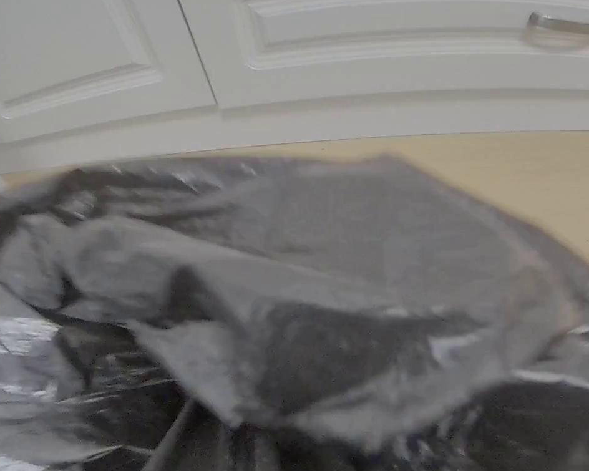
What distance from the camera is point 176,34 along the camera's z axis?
0.276 meters

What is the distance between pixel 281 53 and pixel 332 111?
0.098 metres

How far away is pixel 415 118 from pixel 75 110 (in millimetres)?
448

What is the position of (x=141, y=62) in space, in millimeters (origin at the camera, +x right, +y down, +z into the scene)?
(-167, -193, 301)

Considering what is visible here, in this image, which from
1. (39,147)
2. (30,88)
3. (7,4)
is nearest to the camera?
(7,4)

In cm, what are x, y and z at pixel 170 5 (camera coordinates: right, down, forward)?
(-11.4, -22.1, 24.8)

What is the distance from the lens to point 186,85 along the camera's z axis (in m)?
0.333

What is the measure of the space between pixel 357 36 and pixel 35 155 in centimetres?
54.8

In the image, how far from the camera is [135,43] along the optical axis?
0.281 m

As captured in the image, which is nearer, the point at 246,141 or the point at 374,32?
the point at 374,32

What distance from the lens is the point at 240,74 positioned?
32.1cm

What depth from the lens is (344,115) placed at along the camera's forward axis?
0.377m

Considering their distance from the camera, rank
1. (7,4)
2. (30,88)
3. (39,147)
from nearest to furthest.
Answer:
(7,4)
(30,88)
(39,147)

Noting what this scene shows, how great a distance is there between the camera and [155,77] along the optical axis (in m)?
0.320

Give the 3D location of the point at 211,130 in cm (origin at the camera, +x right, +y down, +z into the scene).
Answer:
(-10.8, -13.8, 40.3)

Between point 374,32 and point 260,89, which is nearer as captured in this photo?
point 374,32

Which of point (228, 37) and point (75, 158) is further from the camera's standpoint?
point (75, 158)

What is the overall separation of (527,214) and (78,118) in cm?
58.6

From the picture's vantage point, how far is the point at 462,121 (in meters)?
0.381

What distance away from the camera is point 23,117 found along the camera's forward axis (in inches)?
14.00

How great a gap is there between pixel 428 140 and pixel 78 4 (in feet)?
1.454

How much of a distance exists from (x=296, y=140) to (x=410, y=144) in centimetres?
15.0

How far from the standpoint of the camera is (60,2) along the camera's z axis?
225 millimetres
